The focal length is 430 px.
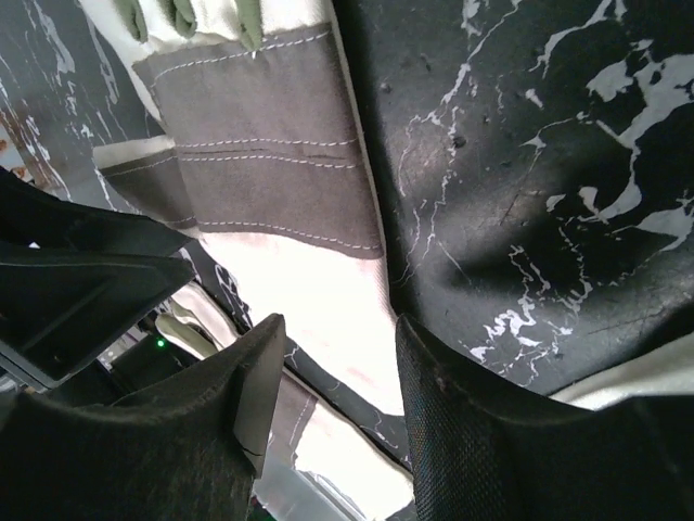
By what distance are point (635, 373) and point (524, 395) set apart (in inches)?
2.65

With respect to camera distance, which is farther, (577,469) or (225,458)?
(225,458)

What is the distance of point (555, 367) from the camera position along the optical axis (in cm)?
13.9

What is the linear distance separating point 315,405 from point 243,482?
21.2 centimetres

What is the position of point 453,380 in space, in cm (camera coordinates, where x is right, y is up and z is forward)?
(2.1, -2.3, 8.5)

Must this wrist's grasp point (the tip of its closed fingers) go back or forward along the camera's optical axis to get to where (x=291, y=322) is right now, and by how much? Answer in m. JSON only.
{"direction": "forward", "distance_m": 0.081}

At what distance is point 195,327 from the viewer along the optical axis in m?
0.38

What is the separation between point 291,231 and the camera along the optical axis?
174mm

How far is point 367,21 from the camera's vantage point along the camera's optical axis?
113mm

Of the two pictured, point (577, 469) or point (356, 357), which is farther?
point (356, 357)

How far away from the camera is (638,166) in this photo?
0.299ft

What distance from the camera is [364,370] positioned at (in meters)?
0.20

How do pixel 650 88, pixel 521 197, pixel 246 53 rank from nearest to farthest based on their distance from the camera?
pixel 650 88, pixel 521 197, pixel 246 53

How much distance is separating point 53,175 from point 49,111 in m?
0.14

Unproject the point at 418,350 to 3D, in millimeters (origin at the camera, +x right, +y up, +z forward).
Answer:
(17, -21, 105)

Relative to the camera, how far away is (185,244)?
10.84 inches

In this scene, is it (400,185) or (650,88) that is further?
(400,185)

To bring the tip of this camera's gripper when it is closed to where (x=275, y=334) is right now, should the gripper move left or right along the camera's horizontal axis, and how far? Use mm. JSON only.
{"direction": "left", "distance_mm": 18}

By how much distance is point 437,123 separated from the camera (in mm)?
117

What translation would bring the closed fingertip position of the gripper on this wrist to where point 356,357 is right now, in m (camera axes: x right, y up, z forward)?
(0.006, -0.024, 0.052)

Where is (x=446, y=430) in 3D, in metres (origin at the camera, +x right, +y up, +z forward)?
(0.017, -0.029, 0.075)

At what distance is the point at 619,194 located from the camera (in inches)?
3.80

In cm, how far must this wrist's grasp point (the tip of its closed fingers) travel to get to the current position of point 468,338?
5.0

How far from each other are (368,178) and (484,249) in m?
0.04

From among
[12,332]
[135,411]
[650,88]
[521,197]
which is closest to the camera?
[135,411]

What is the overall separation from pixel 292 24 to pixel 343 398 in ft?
0.72

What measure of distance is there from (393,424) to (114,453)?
221mm
